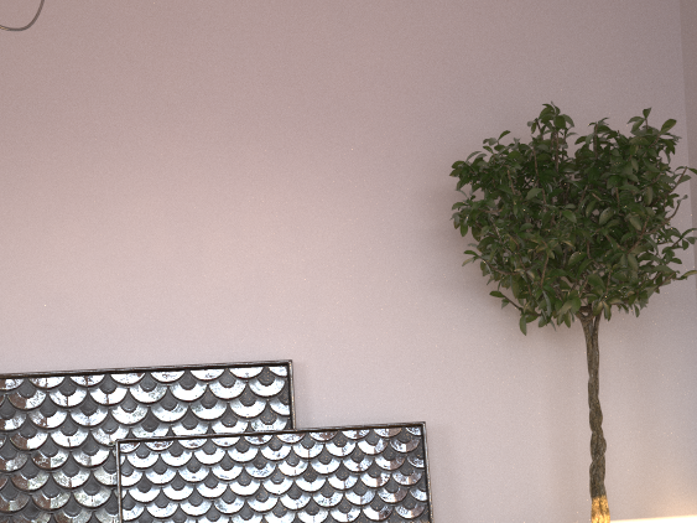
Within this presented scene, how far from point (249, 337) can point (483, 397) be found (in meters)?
0.85

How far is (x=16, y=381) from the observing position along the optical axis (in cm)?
350

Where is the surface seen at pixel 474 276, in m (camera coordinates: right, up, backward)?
(0.44, -0.06, -3.91)

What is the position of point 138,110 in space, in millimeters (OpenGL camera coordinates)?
(-718, 512, -3739)

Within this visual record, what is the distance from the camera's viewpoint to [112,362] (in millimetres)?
3638

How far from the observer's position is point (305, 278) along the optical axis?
3.79m

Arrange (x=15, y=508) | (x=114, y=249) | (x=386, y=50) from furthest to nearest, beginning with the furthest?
1. (x=386, y=50)
2. (x=114, y=249)
3. (x=15, y=508)

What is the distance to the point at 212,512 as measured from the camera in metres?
3.46

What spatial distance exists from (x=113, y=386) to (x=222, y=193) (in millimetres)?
756

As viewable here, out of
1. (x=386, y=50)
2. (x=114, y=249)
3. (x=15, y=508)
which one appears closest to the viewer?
(x=15, y=508)

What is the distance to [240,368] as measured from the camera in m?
3.64

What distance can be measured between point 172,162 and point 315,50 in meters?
0.64

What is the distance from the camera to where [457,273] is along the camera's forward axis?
390 centimetres

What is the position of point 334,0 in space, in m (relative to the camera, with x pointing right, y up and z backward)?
(-0.05, 0.91, -3.91)

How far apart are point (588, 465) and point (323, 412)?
3.18ft

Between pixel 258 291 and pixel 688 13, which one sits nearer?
pixel 258 291

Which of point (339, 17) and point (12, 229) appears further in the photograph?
point (339, 17)

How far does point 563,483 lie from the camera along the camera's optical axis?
3892 millimetres

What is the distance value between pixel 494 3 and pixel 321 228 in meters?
1.03

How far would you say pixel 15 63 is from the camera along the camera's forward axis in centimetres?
368

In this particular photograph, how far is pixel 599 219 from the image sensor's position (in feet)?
11.1

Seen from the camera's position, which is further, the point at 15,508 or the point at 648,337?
the point at 648,337

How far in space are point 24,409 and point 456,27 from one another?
2.00 meters
